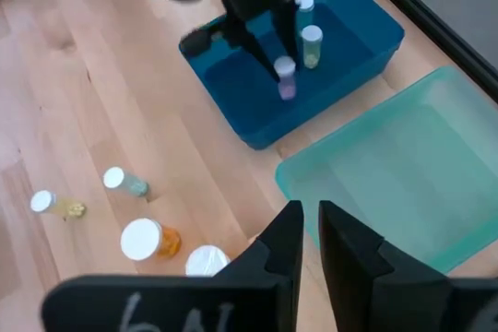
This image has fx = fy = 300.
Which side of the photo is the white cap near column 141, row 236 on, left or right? left
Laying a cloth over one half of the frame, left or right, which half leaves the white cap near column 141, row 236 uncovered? right
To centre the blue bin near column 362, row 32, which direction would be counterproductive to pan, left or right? left
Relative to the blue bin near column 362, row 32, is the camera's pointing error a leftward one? yes
